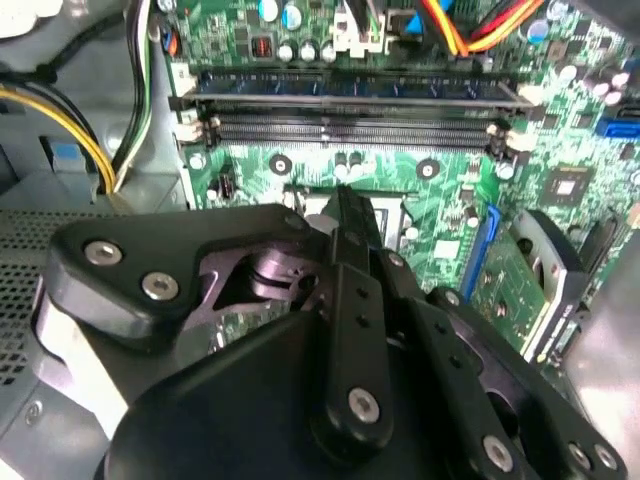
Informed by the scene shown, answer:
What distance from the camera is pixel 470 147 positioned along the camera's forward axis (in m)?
0.187

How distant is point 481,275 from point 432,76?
11.2cm

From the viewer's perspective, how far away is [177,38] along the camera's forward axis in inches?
6.32

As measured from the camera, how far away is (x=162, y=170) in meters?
0.220

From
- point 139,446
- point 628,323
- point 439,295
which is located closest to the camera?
point 139,446

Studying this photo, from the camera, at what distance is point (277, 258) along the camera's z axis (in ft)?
0.360

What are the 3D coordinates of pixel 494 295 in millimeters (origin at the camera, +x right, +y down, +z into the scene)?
(90, 30, 203)

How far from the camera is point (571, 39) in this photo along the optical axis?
0.161 meters

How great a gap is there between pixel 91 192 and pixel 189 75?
91mm

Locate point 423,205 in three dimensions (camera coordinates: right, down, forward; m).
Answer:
(0.057, -0.017, 0.215)

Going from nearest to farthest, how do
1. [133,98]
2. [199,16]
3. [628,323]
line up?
[199,16] → [133,98] → [628,323]

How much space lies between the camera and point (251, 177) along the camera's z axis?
211 millimetres

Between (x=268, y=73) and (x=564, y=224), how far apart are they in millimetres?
175

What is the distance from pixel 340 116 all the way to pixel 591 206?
142mm

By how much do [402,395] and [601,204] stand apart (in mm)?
190

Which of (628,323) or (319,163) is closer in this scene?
(319,163)

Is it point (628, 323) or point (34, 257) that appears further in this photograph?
point (628, 323)

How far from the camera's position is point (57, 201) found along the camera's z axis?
0.201m

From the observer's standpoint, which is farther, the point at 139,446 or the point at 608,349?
the point at 608,349

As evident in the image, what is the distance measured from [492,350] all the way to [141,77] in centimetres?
17.9

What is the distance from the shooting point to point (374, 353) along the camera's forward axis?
0.248 feet

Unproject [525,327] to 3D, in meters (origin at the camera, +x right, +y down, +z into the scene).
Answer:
(0.089, 0.039, 0.170)

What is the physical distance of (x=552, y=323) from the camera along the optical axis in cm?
16.2
